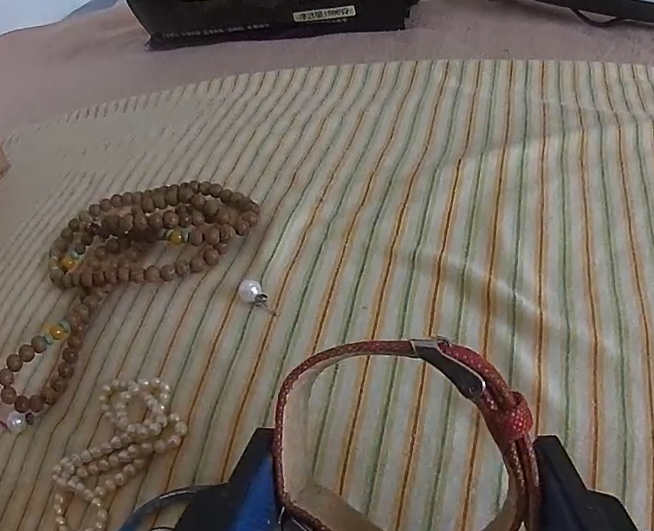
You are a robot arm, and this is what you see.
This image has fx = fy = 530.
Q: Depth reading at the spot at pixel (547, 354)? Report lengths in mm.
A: approximately 157 mm
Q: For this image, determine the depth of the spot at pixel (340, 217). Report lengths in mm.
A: approximately 219 mm
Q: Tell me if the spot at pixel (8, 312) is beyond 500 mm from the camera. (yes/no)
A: no
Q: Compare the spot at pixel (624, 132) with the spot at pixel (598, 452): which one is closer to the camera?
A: the spot at pixel (598, 452)
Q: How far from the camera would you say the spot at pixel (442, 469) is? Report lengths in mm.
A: approximately 141 mm
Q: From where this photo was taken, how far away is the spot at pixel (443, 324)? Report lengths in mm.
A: approximately 173 mm
